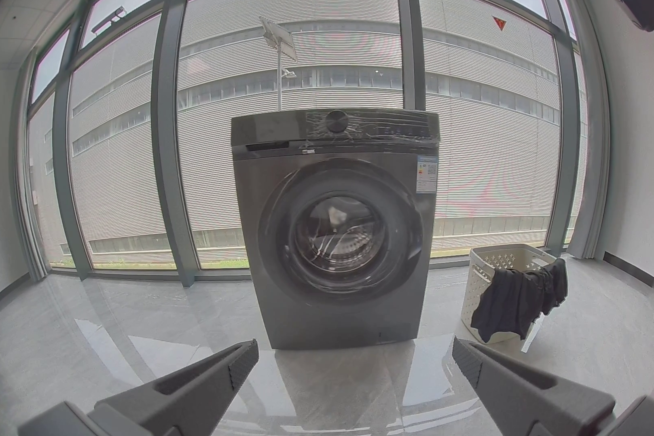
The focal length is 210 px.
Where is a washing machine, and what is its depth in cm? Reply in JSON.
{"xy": [336, 189], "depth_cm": 56.5}
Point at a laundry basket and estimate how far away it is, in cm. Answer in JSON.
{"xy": [522, 257], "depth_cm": 83.8}
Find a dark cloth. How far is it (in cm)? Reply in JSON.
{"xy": [514, 301], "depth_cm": 58.3}
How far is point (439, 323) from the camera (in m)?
0.881
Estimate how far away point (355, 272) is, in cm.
67.8
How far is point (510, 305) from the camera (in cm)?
58.9
